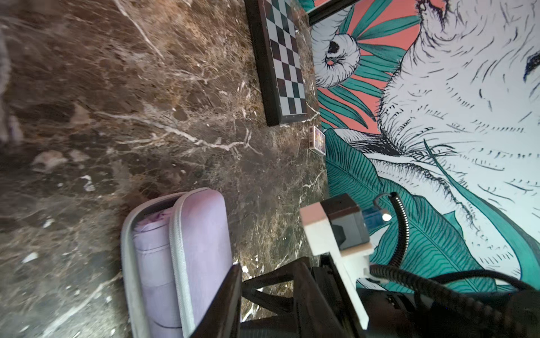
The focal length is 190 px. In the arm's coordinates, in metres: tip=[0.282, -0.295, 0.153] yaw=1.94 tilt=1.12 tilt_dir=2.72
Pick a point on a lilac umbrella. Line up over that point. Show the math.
Lilac umbrella: pixel (151, 257)
Where the gripper would land: (162, 248)
Gap right in the image ≈ -0.004 m
Gap up in the image ≈ -0.007 m
Image right, in the arm's axes = (cos(yaw), sin(yaw)) = (cos(1.94), sin(1.94)) = (-0.361, 0.933)
Image up, in the arm's axes = (-sin(yaw), cos(yaw)) = (-0.933, -0.361)
Move = gap right × image right + gap up × image up = -0.004 × (-0.361, 0.933) + (-0.007) × (-0.933, -0.361) = (0.008, -0.001) m
New position = tip + move = (0.282, -0.295) + (0.008, -0.001) = (0.290, -0.296) m
Length of the move = √(0.008² + (-0.001)²) = 0.008 m
Lined up before moving (within 0.02 m)? 0.008 < 0.02, so yes
